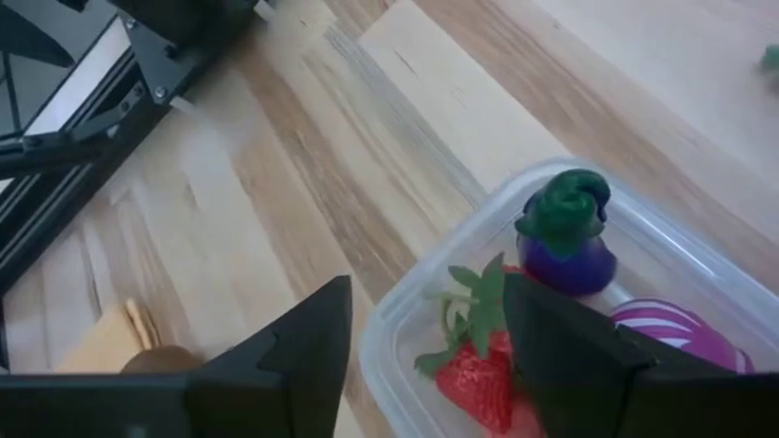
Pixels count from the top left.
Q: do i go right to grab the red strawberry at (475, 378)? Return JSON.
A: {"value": true}
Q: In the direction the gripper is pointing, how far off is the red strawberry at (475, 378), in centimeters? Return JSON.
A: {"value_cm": 2.3}
